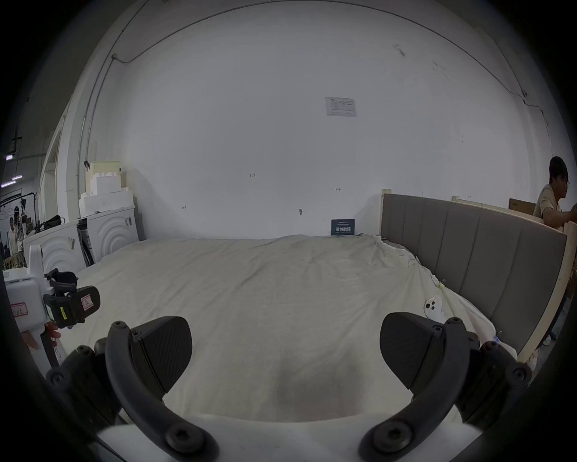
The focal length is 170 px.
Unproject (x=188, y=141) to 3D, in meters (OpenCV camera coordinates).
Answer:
(-0.830, -0.747, 1.137)

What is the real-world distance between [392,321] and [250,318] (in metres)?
0.441

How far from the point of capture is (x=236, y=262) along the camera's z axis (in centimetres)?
79.5

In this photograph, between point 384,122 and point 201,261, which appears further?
point 384,122

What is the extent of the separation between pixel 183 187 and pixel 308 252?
1.155m

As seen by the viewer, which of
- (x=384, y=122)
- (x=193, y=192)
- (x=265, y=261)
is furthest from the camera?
(x=193, y=192)

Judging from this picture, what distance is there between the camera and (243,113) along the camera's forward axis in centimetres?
106.4

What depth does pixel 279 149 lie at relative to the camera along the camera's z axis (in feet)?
3.680

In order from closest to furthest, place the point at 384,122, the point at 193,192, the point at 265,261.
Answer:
the point at 265,261 → the point at 384,122 → the point at 193,192

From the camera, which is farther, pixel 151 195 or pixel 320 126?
pixel 151 195

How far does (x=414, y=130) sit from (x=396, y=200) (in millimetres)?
749

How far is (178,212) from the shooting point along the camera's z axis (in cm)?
129.4

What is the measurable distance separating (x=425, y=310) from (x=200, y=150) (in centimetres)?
161.7

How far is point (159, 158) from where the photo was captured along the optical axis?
1184mm

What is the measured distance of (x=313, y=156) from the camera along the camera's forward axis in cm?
111.8

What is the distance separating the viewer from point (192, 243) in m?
1.135

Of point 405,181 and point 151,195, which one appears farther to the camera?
point 151,195

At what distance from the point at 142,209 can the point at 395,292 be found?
2066 millimetres

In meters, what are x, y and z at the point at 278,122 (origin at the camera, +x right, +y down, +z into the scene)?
(-0.075, -0.786, 1.070)

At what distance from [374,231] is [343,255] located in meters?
0.573

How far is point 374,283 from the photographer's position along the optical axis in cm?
53.9

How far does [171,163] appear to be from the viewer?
1.192 m

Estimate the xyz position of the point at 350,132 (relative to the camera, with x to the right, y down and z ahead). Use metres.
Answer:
(0.445, -0.713, 1.049)
